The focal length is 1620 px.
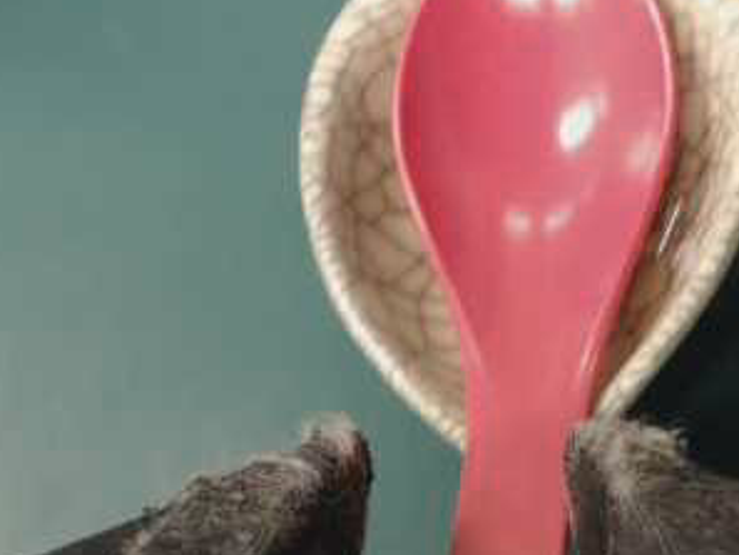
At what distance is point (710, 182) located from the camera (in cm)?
20.0

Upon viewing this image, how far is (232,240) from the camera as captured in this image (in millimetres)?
236

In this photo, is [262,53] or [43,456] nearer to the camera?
[43,456]

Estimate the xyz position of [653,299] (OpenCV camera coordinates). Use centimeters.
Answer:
(3.4, 0.3, 19.3)

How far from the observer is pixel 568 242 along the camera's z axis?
19.9 cm

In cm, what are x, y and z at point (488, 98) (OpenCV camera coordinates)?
(1.6, -2.3, 21.3)

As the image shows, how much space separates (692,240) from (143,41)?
0.349 ft

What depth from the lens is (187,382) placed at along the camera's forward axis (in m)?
0.223

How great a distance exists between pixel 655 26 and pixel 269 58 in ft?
0.240

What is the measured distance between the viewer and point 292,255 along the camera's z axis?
0.760 feet

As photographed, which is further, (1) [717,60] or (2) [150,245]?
(2) [150,245]

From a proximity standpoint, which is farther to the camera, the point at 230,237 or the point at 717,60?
the point at 230,237

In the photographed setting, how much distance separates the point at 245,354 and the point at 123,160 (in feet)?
0.143

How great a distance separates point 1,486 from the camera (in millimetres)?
220

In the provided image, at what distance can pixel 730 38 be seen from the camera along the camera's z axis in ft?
0.668

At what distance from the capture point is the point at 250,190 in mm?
241

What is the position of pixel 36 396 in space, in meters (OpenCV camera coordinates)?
(-0.046, 0.017, 0.228)

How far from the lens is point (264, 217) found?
9.33 inches

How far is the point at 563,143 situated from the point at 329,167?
1.19 inches

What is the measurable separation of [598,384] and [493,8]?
0.057 meters

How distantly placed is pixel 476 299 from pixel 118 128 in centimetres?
8.1
